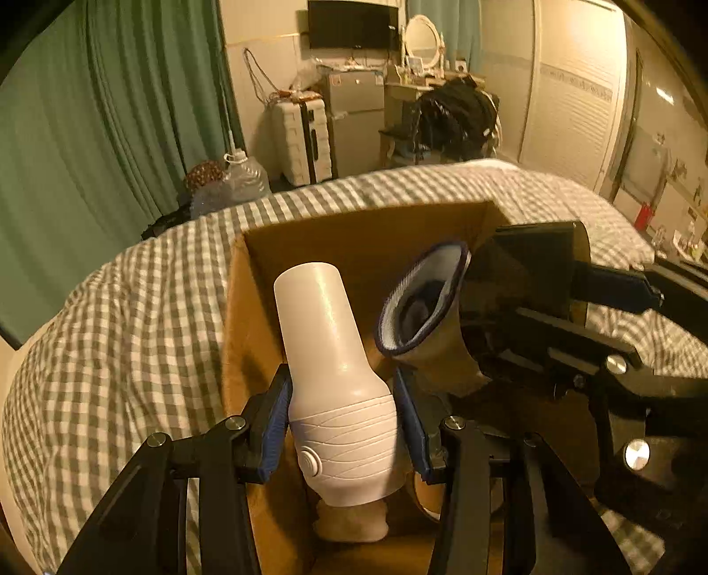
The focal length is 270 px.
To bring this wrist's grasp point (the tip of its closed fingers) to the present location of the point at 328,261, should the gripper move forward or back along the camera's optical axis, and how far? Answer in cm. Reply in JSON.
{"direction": "forward", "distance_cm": 6.2}

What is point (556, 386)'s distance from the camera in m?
0.069

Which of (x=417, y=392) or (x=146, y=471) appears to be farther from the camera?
(x=417, y=392)

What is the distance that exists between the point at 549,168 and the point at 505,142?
0.566 metres

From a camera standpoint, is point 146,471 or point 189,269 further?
point 189,269

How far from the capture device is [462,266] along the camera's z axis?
0.114 metres

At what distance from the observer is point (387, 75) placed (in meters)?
1.535

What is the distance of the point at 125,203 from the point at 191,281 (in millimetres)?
1807

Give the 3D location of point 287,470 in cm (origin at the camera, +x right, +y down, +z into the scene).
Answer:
(-3.3, 10.3, 14.3)

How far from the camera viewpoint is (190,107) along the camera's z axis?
1.353 m

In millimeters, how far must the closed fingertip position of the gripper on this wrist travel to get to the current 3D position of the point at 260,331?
70

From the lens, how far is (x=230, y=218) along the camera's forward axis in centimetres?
32.3

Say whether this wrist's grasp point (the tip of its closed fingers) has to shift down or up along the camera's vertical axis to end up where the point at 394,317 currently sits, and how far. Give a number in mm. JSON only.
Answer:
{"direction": "up", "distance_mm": 28}

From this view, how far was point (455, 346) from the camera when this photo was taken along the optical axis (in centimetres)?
12.0

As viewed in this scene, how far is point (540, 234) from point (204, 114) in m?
2.182

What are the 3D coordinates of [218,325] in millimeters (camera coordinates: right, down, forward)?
(-114, 22, 234)

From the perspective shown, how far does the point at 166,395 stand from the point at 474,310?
225 millimetres

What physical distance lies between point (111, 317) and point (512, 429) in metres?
0.384

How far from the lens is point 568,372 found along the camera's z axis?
0.063m

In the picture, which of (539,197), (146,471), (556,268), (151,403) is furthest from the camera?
(539,197)

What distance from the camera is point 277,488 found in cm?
11.5

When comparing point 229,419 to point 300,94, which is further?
point 300,94

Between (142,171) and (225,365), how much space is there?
213.1cm

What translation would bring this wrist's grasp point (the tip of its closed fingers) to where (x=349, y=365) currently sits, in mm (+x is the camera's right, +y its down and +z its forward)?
(3, -11, -28)

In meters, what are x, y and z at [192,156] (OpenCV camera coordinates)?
(-1.135, -1.110, 1.627)

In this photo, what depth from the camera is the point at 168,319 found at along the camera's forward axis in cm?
22.8

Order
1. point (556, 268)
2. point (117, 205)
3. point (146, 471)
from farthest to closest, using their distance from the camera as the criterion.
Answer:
point (117, 205) > point (556, 268) > point (146, 471)
